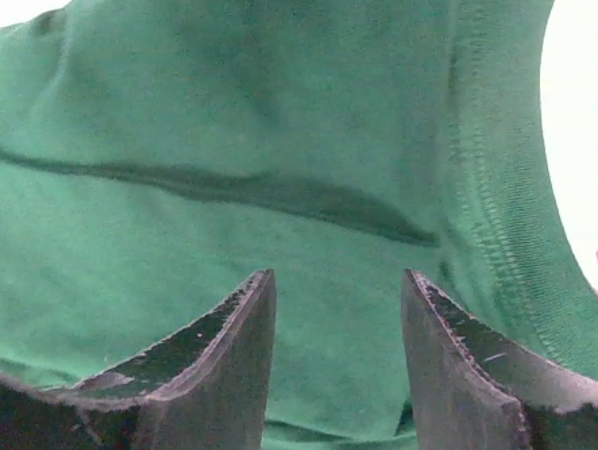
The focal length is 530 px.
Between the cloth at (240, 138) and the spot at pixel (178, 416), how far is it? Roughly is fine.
Best guess: 13 centimeters.
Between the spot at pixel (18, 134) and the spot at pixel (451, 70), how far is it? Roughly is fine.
Best guess: 16 centimeters.
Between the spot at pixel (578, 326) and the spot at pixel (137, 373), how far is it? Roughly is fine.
Best guess: 15 centimeters.
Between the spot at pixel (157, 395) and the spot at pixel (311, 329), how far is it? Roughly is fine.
Best guess: 15 centimeters.
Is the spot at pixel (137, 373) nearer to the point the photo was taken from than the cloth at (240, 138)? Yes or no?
Yes
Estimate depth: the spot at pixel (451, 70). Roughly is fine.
Roughly 16 centimeters from the viewpoint.
